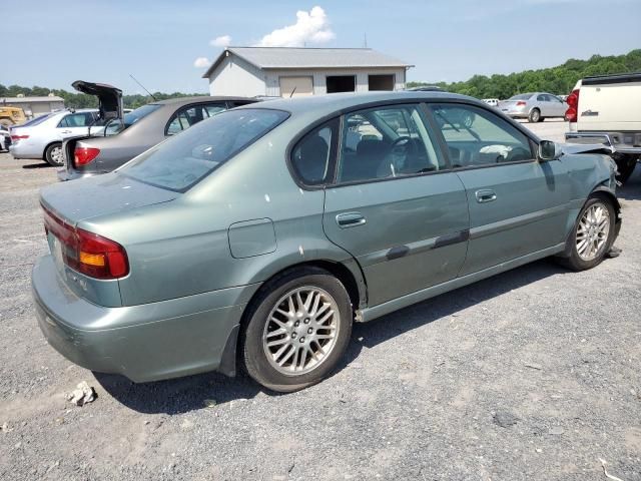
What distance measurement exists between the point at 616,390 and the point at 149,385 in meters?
2.66

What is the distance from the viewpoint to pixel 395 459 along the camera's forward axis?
94.3 inches

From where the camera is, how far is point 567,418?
2.64 m

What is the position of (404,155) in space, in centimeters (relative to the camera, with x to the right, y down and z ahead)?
(55, -55, 340)

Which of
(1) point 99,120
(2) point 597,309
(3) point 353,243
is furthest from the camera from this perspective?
(1) point 99,120

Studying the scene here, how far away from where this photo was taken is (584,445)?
8.02 feet

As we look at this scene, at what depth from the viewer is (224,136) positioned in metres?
3.21

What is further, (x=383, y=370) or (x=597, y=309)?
(x=597, y=309)

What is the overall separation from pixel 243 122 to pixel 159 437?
1.89 m

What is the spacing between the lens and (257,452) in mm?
2482

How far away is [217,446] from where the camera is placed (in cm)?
254

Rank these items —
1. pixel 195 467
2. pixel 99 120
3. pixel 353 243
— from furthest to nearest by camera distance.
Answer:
pixel 99 120 > pixel 353 243 > pixel 195 467

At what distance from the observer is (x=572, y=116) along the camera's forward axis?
771 cm

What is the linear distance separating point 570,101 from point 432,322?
557 cm

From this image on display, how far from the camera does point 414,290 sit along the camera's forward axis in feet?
11.2

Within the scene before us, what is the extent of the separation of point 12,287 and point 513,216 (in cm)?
424

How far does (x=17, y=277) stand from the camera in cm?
484

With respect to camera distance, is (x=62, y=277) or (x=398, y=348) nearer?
(x=62, y=277)

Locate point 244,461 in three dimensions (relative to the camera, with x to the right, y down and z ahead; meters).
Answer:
(-0.35, 1.03, 2.42)

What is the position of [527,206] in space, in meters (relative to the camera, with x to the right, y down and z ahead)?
(1.56, -0.25, 3.93)

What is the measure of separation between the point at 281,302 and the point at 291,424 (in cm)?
63

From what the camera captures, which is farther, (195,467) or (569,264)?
(569,264)

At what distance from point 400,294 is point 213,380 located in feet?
4.19
